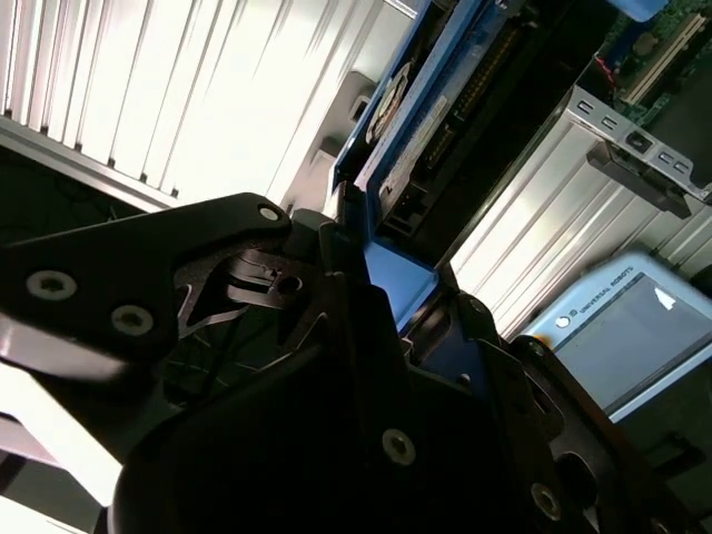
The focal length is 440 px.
distance camera to the spot at [407, 209] - 5 inches
depth at the spot at [375, 216] - 6 inches
the spot at [636, 507] compared to the disk at [417, 124], nearer - the spot at [636, 507]
the spot at [648, 389] camera distance - 25 inches
range to the spot at [29, 43] - 18 inches
the spot at [231, 373] camera distance - 71 inches
estimated 3D distance, the spot at [29, 43] to the spot at [375, 216] - 21 inches
true distance the spot at [636, 507] to the disk at [417, 124] - 4 inches
